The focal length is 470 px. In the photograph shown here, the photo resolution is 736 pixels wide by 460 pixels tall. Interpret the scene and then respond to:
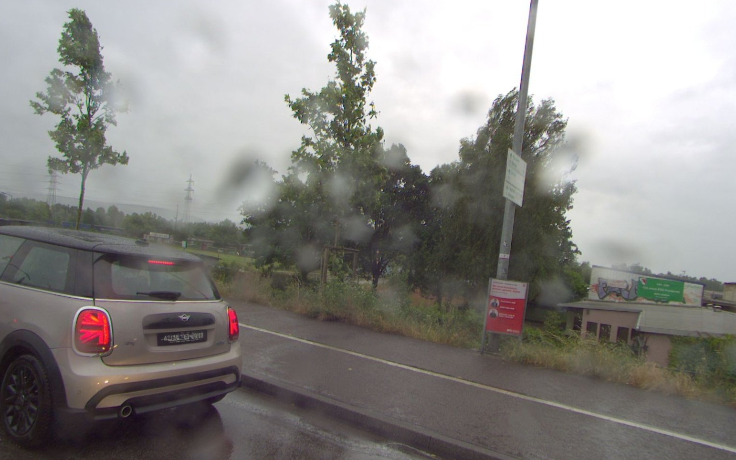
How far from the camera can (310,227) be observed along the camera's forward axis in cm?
5225

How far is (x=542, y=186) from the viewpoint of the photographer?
3424cm

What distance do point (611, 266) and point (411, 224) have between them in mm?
36507

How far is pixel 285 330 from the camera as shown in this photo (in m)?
8.03

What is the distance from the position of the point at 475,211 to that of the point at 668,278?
96.4ft

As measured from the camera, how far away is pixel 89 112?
17507 millimetres

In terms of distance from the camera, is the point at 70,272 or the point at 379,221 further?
the point at 379,221

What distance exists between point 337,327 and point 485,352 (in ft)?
9.05

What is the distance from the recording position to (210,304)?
12.9ft

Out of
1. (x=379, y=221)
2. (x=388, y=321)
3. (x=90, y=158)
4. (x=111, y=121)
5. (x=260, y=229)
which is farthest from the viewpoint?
(x=260, y=229)

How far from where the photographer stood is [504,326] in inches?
312

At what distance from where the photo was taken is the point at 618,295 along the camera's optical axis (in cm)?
5031

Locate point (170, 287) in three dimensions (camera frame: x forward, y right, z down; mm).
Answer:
(3800, -1610, 450)

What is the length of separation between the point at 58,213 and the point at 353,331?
61.2 ft

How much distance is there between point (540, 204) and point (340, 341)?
90.1ft

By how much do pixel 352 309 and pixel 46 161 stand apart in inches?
574

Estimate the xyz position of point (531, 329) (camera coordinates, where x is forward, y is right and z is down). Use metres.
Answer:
(9.49, 3.32, 1.96)

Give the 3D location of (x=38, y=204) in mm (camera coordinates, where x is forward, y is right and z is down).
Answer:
(20731, -14512, -1072)

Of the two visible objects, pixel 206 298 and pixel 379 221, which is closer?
pixel 206 298

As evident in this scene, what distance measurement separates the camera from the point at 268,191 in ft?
146

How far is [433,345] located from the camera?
8.12 m

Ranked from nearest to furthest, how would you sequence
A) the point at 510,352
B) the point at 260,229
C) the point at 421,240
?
1. the point at 510,352
2. the point at 421,240
3. the point at 260,229

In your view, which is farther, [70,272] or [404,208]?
[404,208]
